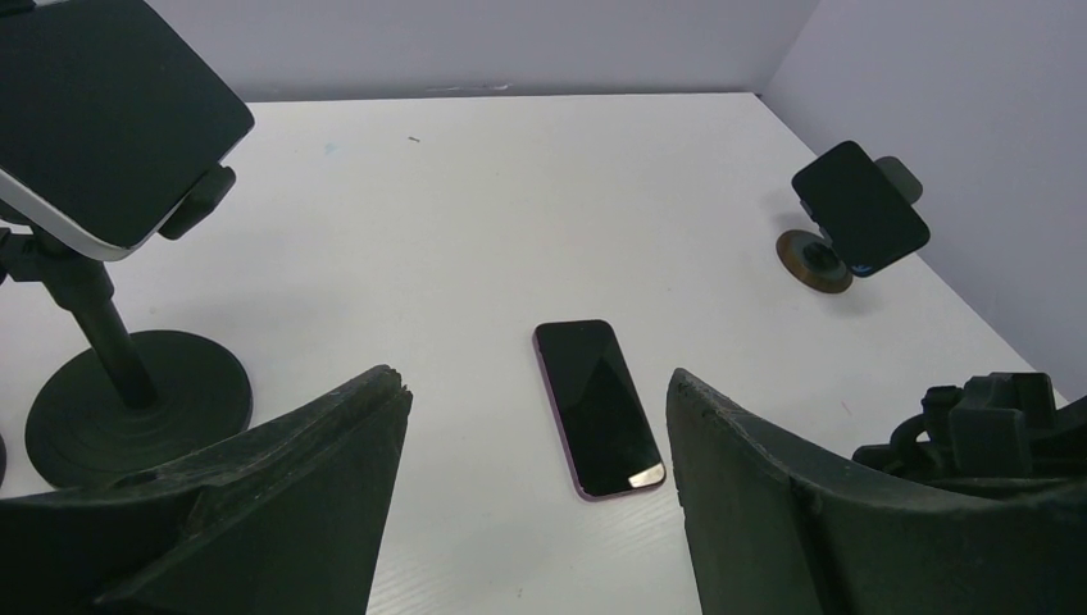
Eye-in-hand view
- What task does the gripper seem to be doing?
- Reaching to pick up a phone
- The flat phone seen at (597,405) — real length, in cm?
- 14.6 cm
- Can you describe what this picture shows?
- Two dark gripper fingers reach over a white table with a phone lying on it, a dark-screened device on a stand to the left and a smaller one on a stand to the right.
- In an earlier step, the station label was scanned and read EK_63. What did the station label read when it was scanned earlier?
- The station label read EK_63.
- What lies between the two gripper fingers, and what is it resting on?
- A dark-screened phone lies between the fingers, resting on a white table.
